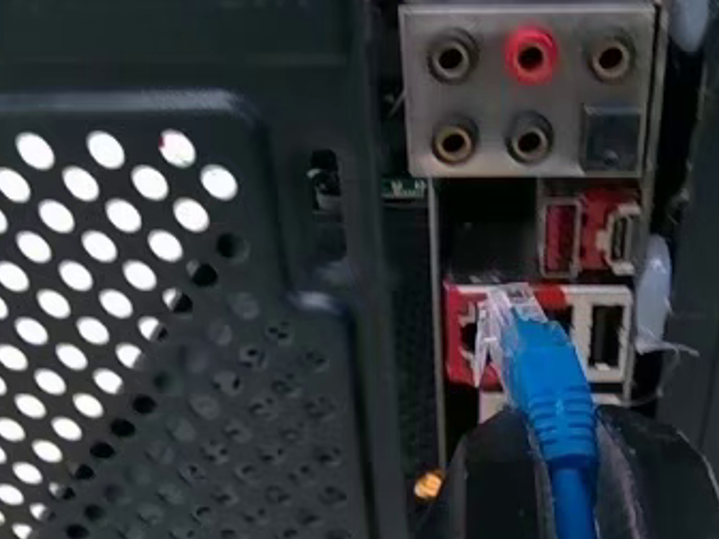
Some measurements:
Of the spot at pixel (127, 313) and the spot at pixel (533, 129), the camera is farther from the spot at pixel (127, 313).
The spot at pixel (561, 165) lies at roughly 13.4 cm from the camera.
The distance from the camera to the spot at pixel (373, 50) is 12.9 cm.
Straight-line distance, the spot at pixel (636, 26) to the spot at pixel (561, 165): 2.3 cm.
Between the spot at pixel (636, 26) and the spot at pixel (381, 345), the nearer to the camera turns out to be the spot at pixel (636, 26).
Measured from the camera, the spot at pixel (202, 48) is 12.8 cm away.
